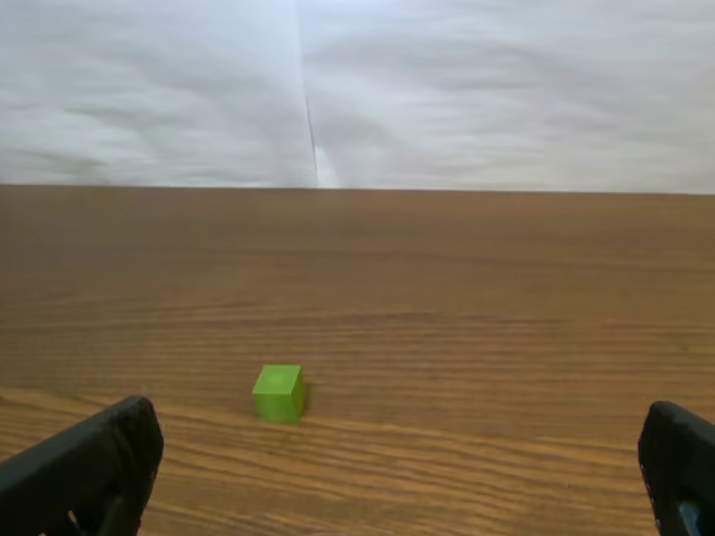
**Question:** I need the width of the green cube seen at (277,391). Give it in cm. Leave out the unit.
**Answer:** 3.2

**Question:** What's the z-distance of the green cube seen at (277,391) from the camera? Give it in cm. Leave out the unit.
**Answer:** 32.1

